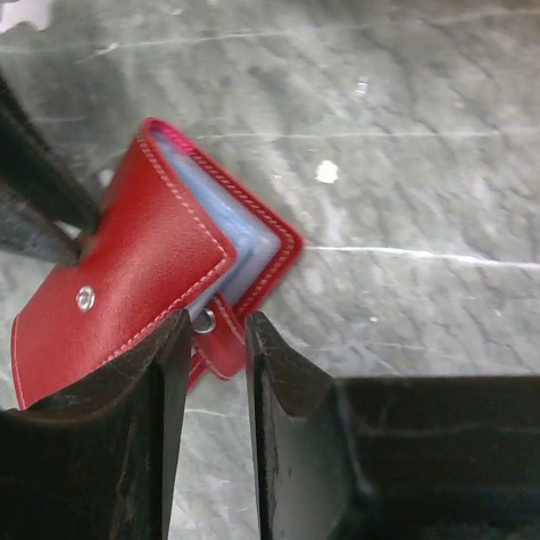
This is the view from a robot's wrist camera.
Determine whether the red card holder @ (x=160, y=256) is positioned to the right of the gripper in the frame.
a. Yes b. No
b.

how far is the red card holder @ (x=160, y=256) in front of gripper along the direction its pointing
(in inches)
0.5 in.

